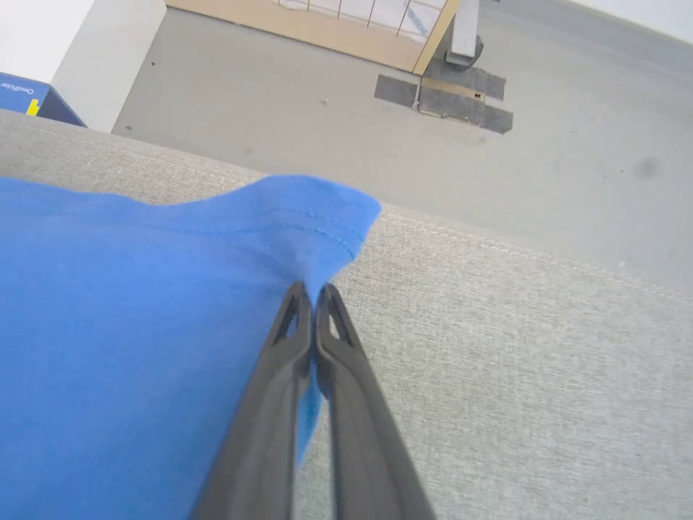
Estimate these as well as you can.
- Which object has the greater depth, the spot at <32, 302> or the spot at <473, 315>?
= spot at <473, 315>
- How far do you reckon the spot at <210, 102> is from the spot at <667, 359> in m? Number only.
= 0.697
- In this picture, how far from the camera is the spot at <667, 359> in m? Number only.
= 0.246
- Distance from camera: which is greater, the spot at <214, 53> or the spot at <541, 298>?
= spot at <214, 53>
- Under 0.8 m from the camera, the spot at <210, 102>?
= yes
